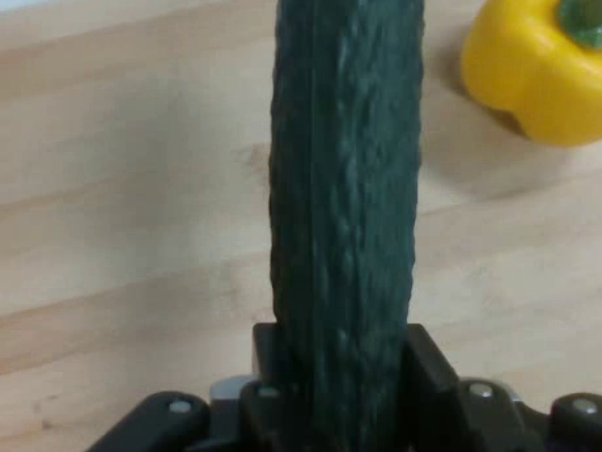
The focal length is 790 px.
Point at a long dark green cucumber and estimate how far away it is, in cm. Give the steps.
Location: (347, 173)
Edge pixels: (270, 186), (417, 192)
Apparent span = √((417 − 270)² + (192 − 186)²) = 147 px
Real span ≈ 2.9 cm
Depth = focal length × real span ÷ apparent span = 790 × 2.9 ÷ 147 = 15.6 cm
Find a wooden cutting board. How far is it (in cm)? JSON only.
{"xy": [80, 212], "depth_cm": 33.8}
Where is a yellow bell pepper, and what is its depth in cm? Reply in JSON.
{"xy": [548, 36], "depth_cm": 28.0}
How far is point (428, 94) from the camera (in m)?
0.35
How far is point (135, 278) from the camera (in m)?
0.33
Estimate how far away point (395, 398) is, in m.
0.15
